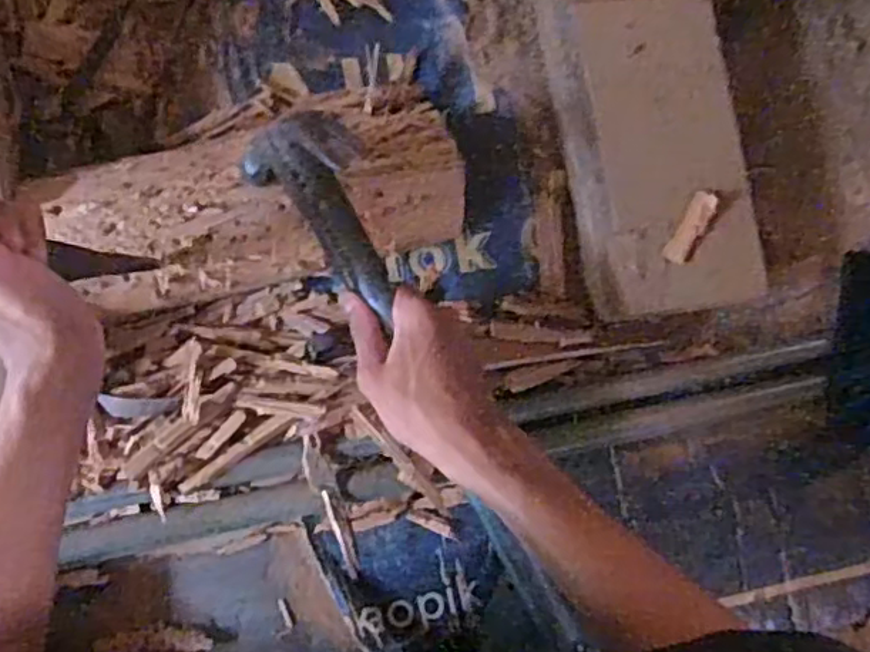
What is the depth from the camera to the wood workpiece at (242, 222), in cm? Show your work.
Edges: (47, 236), (449, 133)
True size parallel to the image plane ≈ 29.7 cm
Size in the image = √((449 - 47)² + (236 - 133)²) = 415 px
Focal length ≈ 800 px
Depth = focal length × true size / size in the image = 800 × 29.7 / 415 = 57.3 cm
